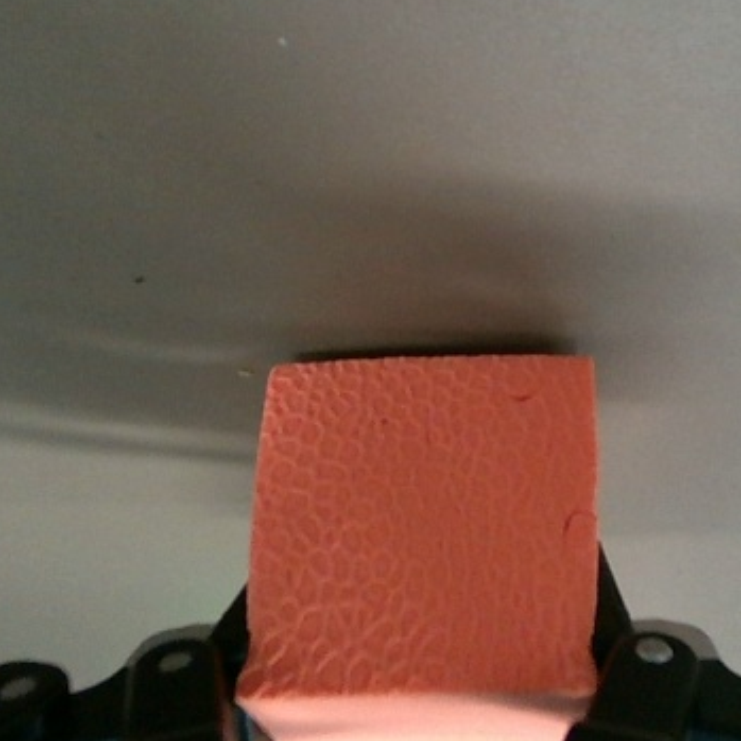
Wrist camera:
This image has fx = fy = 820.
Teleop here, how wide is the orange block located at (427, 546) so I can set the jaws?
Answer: Maybe 53 mm.
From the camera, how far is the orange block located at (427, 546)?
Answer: Depth: 124 mm.
